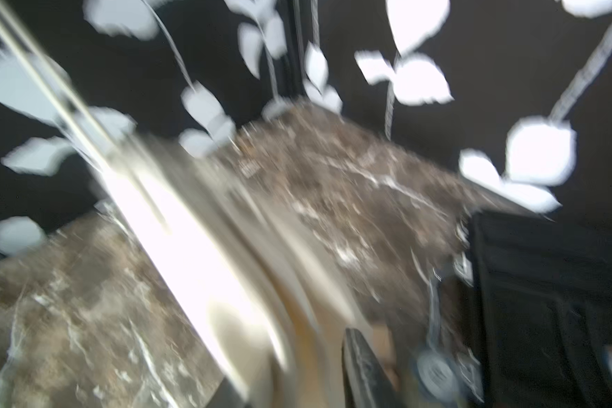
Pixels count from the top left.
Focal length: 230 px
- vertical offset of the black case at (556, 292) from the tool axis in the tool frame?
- You'd move 11.4 centimeters down.
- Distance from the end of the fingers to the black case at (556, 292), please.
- Distance is 33.7 centimeters.
